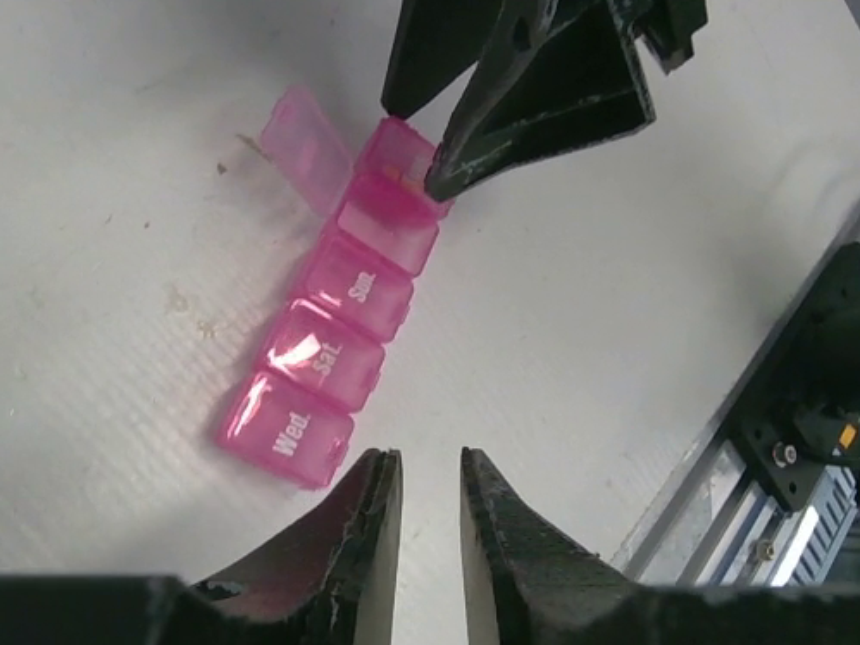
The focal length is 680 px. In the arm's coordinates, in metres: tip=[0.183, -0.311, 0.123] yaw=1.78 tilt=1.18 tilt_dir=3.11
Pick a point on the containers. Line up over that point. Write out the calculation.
Containers: pixel (338, 331)
Spot straight below the gripper: (279, 491)
Gap right in the image ≈ 0.010 m
Gap up in the image ≈ 0.054 m
Image right, in the arm's axes = (cos(yaw), sin(yaw)) = (cos(1.78), sin(1.78)) = (-0.208, 0.978)
Image up, in the arm's axes = (-sin(yaw), cos(yaw)) = (-0.978, -0.208)
Move = gap right × image right + gap up × image up = 0.010 × (-0.208, 0.978) + 0.054 × (-0.978, -0.208) = (-0.055, -0.001) m
New position = tip + move = (0.183, -0.311) + (-0.055, -0.001) = (0.128, -0.312) m
Length of the move = √((-0.055)² + (-0.001)²) = 0.055 m
Already lined up (within 0.02 m)? 0.055 ≥ 0.02, so no
